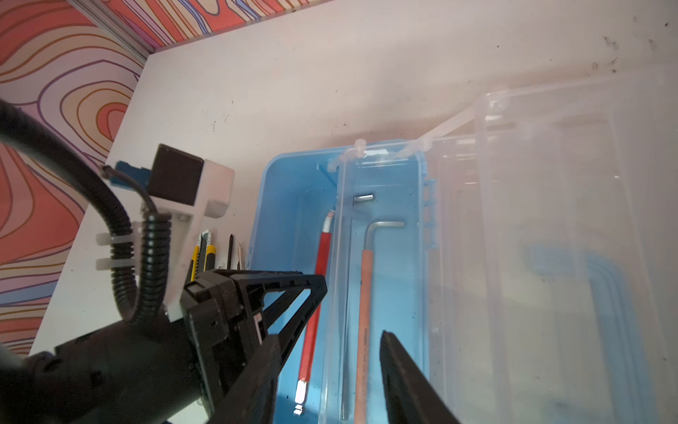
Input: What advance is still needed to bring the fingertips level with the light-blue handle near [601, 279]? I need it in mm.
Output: 77 millimeters
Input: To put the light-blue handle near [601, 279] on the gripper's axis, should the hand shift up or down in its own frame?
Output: Down
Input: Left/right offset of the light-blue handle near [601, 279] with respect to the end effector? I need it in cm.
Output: Right 21.4 centimeters
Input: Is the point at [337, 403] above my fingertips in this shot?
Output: No
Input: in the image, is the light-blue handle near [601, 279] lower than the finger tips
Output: No
